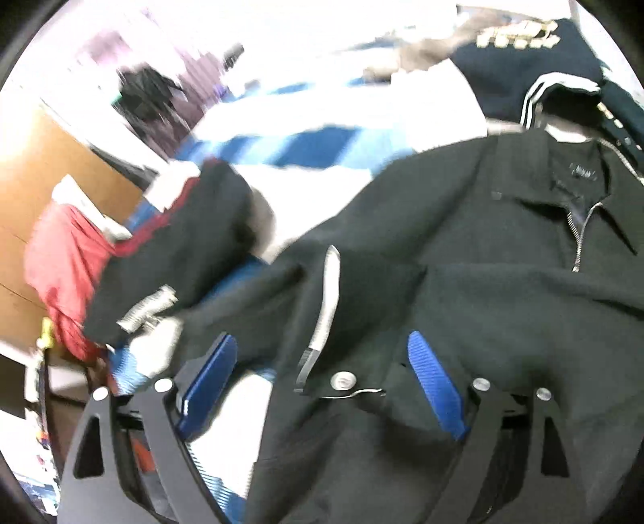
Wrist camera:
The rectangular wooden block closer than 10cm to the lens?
I don't see any rectangular wooden block in this image.
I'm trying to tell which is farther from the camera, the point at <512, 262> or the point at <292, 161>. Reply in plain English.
Checking the point at <512, 262> against the point at <292, 161>, the farther from the camera turns out to be the point at <292, 161>.
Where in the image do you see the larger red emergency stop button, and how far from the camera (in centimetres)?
This photo doesn't show any larger red emergency stop button.
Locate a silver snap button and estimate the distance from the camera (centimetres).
<343, 380>, 21.2cm
